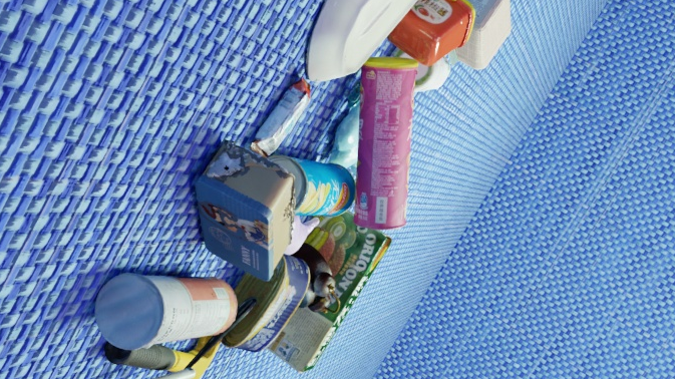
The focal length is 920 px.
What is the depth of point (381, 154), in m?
1.122
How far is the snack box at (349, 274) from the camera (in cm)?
136.9
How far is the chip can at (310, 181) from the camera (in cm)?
111.8
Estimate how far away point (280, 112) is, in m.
0.966
